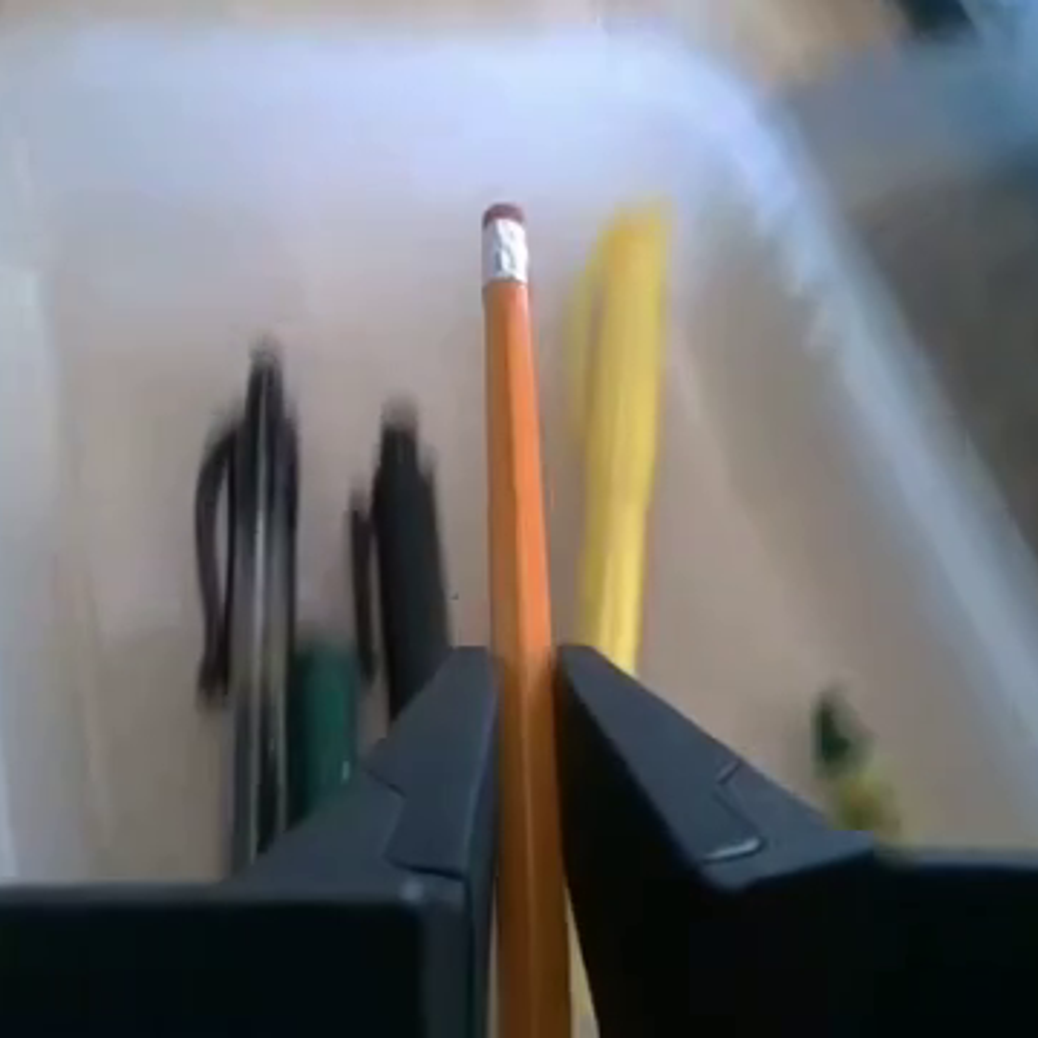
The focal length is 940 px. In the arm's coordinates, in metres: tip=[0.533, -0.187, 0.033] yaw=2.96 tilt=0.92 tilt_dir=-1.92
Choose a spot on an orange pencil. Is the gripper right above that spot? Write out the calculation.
Orange pencil: pixel (517, 912)
Going straight down, the gripper lands at: (456, 755)
Gap right in the image ≈ -0.007 m (as if seen from straight overhead; perspective puts the point's pixel right of the landing spot)
Gap up in the image ≈ -0.029 m
Image right, in the arm's axes = (cos(yaw), sin(yaw)) = (cos(2.96), sin(2.96)) = (-0.984, 0.181)
Image up, in the arm's axes = (-sin(yaw), cos(yaw)) = (-0.181, -0.984)
Move = gap right × image right + gap up × image up = -0.007 × (-0.984, 0.181) + (-0.029) × (-0.181, -0.984) = (0.012, 0.027) m
New position = tip + move = (0.533, -0.187) + (0.012, 0.027) = (0.545, -0.160) m
Length of the move = √(0.012² + 0.027²) = 0.030 m
Lined up (within 0.02 m)? 0.030 ≥ 0.02, so no
